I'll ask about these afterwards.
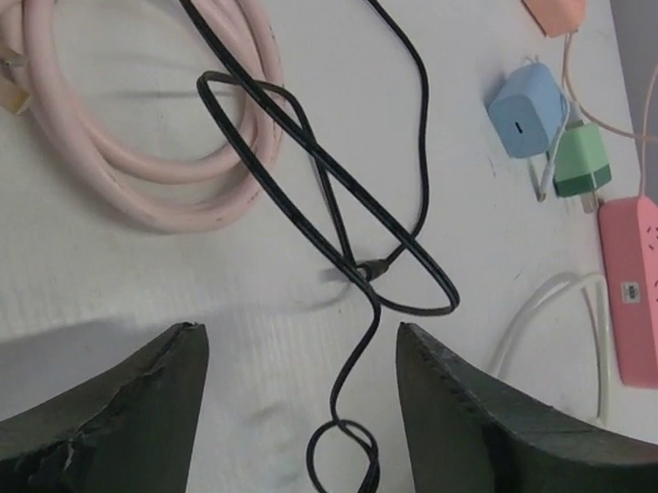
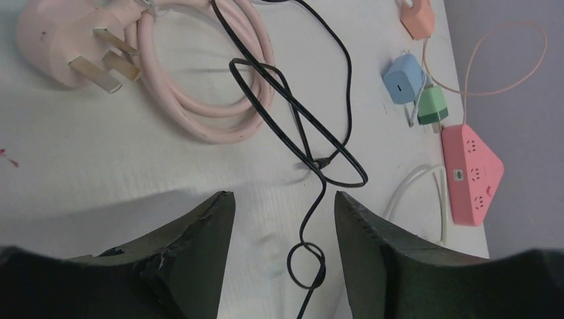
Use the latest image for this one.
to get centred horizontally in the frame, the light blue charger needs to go left.
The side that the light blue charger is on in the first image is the right.
